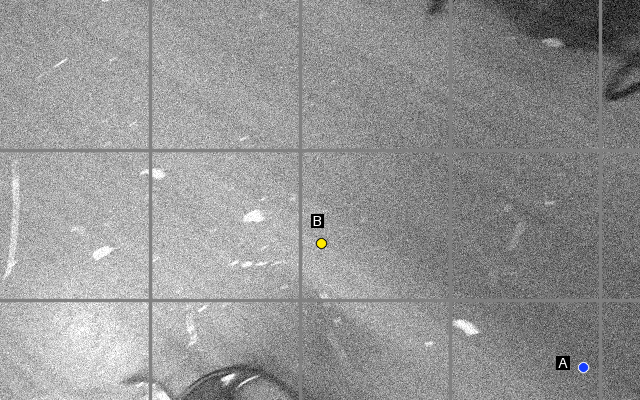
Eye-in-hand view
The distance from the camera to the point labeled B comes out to 292 mm.
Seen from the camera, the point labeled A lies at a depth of 278 mm.
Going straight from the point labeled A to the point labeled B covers 151 mm.
